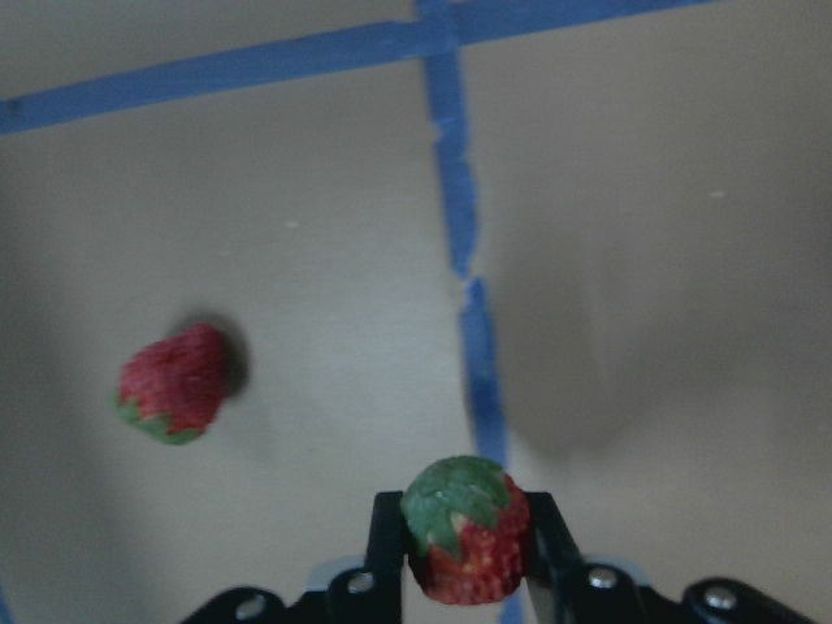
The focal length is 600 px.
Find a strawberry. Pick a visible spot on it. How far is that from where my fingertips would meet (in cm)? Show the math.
Where the fingertips would meet: pixel (463, 531), depth ≈ 16.0 cm
Strawberry: pixel (463, 507), depth ≈ 13.0 cm
Forward = object depth - fingertip depth = 13.0 - 16.0 = -3.0 cm
Right of the fingertips ≈ -0.2 cm
Down from the fingertips ≈ -1.6 cm
Straight-line distance = sqrt(forward^2 + right^2 + down^2) = sqrt((-3.0)^2 + (-0.2)^2 + (-1.6)^2) = 3.4 cm
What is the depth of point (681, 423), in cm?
16.2
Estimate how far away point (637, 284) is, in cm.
15.4
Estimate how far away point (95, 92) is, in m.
0.178
